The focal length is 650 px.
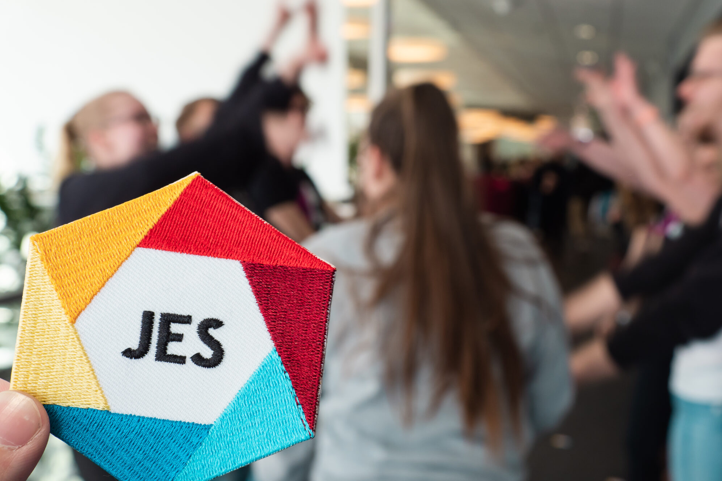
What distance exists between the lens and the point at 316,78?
5.67 metres

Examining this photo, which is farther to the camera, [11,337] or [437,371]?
[11,337]

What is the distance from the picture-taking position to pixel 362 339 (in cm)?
118

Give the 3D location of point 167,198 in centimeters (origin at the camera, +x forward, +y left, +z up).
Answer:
(28, 8, 2)

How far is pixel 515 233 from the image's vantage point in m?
1.28

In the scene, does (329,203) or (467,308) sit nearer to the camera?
(467,308)

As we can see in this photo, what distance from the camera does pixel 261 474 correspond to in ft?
4.50

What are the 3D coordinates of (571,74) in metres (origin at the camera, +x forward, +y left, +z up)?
(14.40, -4.77, 3.77)

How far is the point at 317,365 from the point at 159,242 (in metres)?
0.09

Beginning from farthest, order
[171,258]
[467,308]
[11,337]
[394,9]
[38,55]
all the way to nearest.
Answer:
[394,9] > [38,55] > [11,337] > [467,308] > [171,258]

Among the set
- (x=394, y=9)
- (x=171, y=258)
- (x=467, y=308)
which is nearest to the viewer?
(x=171, y=258)

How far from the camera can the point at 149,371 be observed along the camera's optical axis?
0.29 m

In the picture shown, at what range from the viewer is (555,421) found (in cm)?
137

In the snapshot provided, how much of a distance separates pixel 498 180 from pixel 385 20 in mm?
4360

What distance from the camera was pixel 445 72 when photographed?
546 inches

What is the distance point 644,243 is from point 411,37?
8.32 m

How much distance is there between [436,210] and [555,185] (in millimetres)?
10032

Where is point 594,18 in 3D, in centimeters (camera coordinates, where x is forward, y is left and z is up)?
(863, -318, 302)

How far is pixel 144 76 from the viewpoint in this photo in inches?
155

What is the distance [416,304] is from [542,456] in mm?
2889

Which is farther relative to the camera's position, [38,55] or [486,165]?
[486,165]

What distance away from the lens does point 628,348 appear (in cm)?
122

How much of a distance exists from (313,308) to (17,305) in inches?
67.9
